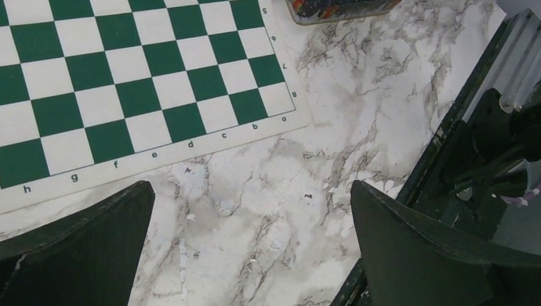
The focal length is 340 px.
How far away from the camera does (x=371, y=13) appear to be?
0.470 metres

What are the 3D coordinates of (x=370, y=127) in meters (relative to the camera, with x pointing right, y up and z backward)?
(0.129, 0.033, -0.439)

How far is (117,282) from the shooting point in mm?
112

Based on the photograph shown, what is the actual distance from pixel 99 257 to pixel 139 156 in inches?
9.64

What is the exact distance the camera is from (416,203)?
0.438 meters

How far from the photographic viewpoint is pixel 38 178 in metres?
0.297

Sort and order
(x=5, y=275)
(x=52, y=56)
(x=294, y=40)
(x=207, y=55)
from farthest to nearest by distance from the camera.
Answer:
1. (x=294, y=40)
2. (x=207, y=55)
3. (x=52, y=56)
4. (x=5, y=275)

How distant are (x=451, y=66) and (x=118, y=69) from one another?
47.0 cm

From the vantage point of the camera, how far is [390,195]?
0.428 meters

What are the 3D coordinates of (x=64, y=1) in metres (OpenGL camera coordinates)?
(-0.209, 0.154, -0.335)

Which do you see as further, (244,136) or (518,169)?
(518,169)

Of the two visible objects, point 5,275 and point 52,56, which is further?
point 52,56

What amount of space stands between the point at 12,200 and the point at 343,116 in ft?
1.158

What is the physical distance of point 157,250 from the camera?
1.049ft

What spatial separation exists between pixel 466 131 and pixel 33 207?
0.532 meters

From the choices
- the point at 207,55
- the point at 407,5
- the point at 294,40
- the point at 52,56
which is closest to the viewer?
the point at 52,56

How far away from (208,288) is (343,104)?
0.873 feet

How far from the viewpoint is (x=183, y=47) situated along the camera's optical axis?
1.214 feet

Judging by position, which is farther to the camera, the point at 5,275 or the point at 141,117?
the point at 141,117

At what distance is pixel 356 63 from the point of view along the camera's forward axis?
1.486ft

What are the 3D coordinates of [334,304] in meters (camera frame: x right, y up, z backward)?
(0.069, -0.165, -0.372)

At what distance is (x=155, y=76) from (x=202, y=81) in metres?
0.049

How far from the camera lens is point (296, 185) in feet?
1.262
